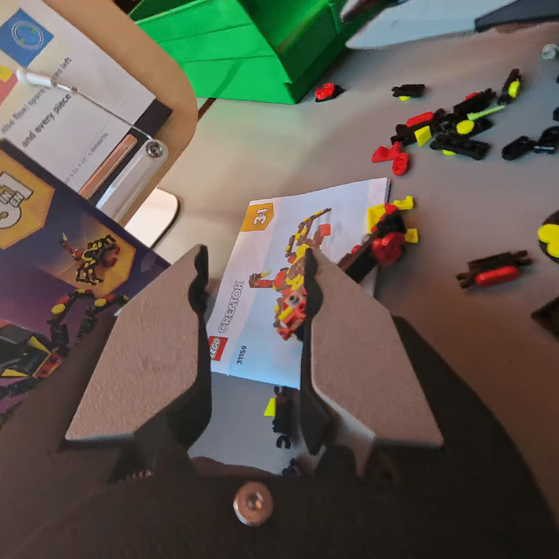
1. What's the camera's distance to point (x=551, y=132) (cm)? Use a full sentence.
Along the camera's viewing axis, point (x=551, y=132) is 17.0 centimetres out.
2. Would you say point (x=82, y=432) is behind point (x=158, y=345), depth-wise, from the camera's view?
No.
3. What's the camera depth reading for point (x=404, y=540) (cm)? Use a full sentence.
From the look of it, point (x=404, y=540) is 4.7 centimetres from the camera.
4. How much farther away does point (x=524, y=378) sit than point (x=172, y=335) (cm)? Use a full sentence.
With point (x=172, y=335) set to zero depth, point (x=524, y=378) sits at 4.4 centimetres.
5. Let me know whether point (x=536, y=173) is farther from the camera than 10 centimetres.
Yes.
